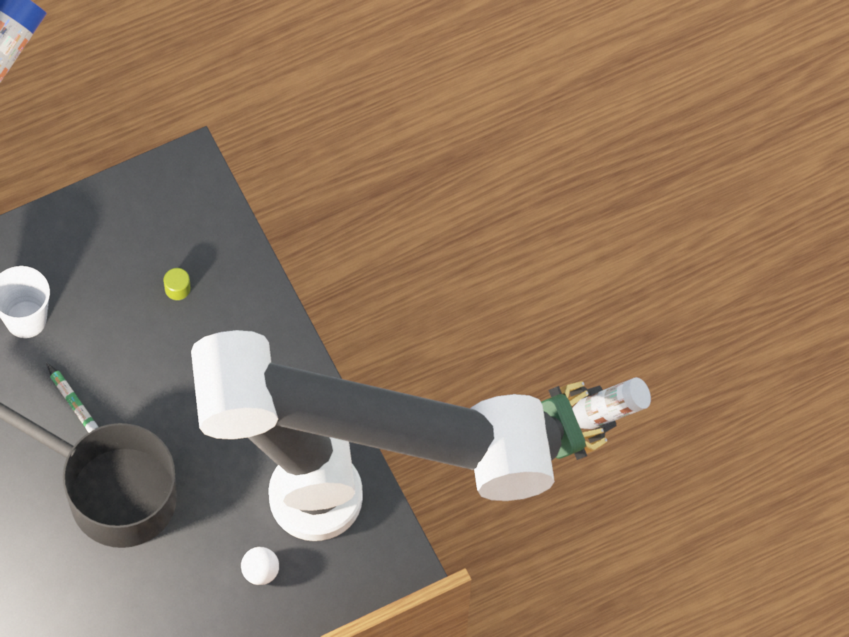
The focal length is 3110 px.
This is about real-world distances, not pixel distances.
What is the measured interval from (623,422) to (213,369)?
1466 millimetres

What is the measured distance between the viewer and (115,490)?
480.2 centimetres

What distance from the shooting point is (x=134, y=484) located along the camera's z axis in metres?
4.807

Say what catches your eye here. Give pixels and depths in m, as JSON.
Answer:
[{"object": "pot", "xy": [112, 480], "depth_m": 4.809}, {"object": "marker", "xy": [71, 398], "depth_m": 4.851}]

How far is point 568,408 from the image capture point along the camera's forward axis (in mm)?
4523

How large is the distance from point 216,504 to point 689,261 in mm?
1324

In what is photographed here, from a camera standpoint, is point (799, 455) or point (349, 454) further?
point (799, 455)

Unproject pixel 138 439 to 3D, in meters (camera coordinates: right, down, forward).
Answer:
(-0.441, 0.186, 4.788)

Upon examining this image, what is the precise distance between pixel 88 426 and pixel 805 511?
4.662 feet

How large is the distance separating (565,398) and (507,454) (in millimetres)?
200

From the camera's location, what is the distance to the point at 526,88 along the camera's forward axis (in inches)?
232.76

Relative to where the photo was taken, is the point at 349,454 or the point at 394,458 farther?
the point at 394,458

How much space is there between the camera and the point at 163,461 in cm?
480.1

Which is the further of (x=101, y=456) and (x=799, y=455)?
(x=799, y=455)

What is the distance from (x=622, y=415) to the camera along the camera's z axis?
15.066 feet

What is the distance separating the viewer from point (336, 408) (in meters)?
4.347

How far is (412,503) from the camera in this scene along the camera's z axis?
218.95 inches

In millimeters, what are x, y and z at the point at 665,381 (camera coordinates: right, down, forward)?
(439, 115, 5667)
